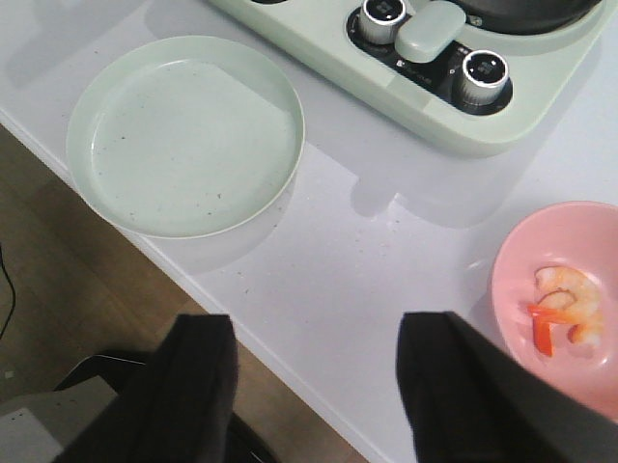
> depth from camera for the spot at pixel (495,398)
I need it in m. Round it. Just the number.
0.08
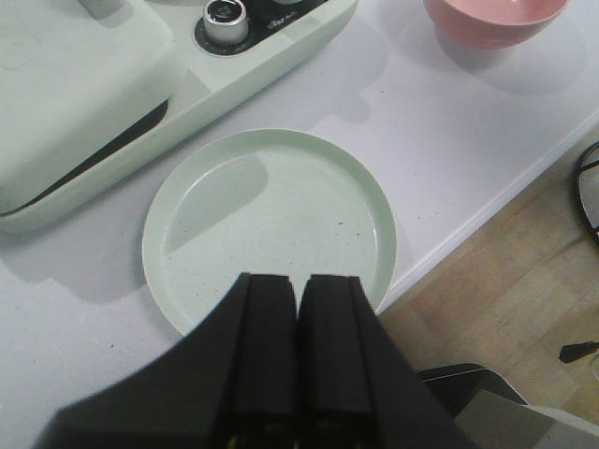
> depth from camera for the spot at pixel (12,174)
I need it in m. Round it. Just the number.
0.26
